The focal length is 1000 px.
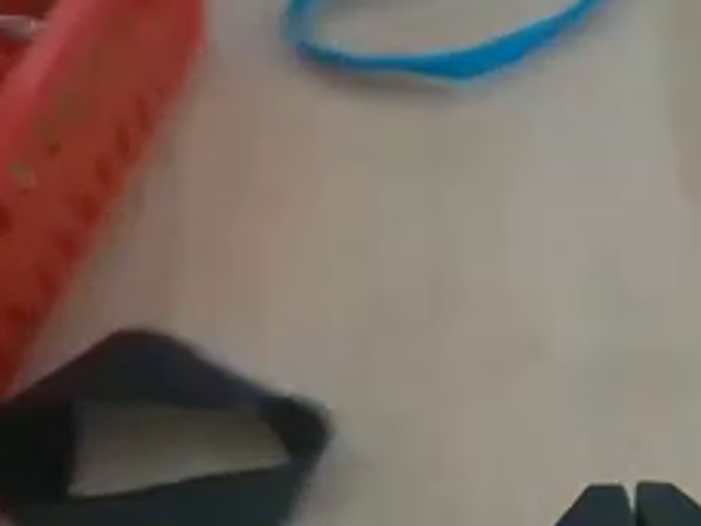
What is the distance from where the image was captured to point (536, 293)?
17.9 centimetres

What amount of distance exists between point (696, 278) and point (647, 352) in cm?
1.8

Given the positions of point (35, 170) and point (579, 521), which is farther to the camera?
point (35, 170)

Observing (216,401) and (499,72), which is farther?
(499,72)

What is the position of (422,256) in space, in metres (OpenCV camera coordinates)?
(0.014, -0.001, 0.184)

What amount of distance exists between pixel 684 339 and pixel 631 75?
56mm

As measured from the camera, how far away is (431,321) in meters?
0.179

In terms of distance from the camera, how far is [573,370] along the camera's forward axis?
0.566 ft

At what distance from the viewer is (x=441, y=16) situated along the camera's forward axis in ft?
0.672

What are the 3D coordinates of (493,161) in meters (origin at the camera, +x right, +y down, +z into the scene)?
(0.028, -0.019, 0.191)

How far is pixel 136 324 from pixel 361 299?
3.9 cm

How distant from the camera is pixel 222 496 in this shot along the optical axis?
15.3 centimetres

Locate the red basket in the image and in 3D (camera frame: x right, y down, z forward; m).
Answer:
[4, 229], at (-0.047, -0.004, 0.150)

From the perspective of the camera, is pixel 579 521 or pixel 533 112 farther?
pixel 533 112

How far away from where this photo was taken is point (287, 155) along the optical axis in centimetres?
19.4

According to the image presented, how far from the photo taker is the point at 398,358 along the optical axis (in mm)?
176

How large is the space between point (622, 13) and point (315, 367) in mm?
96

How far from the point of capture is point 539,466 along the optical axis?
16.6 cm
